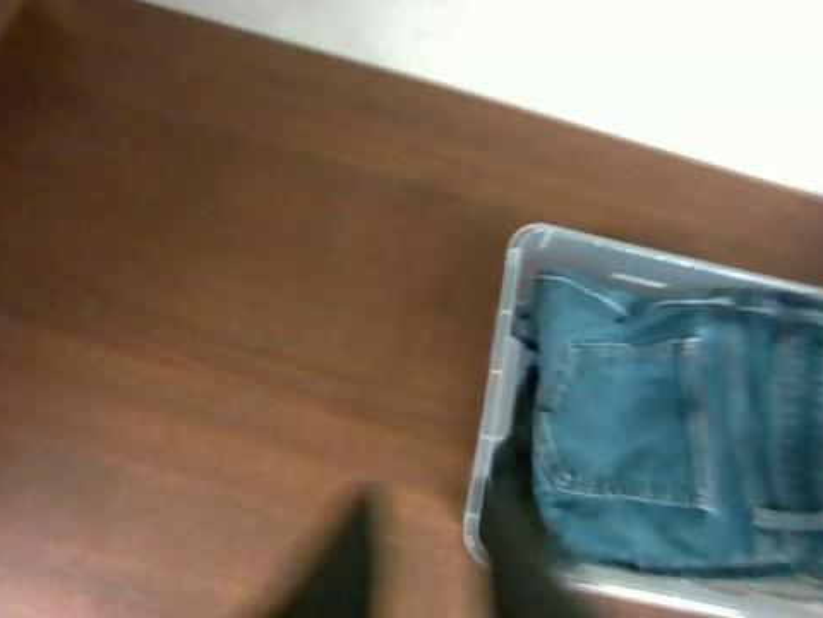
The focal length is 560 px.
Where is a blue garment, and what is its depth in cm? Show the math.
Position in the image: (695, 435)
Edge pixels: (686, 574), (690, 294)
Span in pixels = √((690 - 686)² + (574 - 294)²) = 280 px
Actual span ≈ 22.6 cm
Depth = focal length × actual span / span in pixels = 560 × 22.6 / 280 = 45.2 cm
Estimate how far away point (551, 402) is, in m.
0.446
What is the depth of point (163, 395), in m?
0.522
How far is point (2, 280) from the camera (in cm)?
54.4
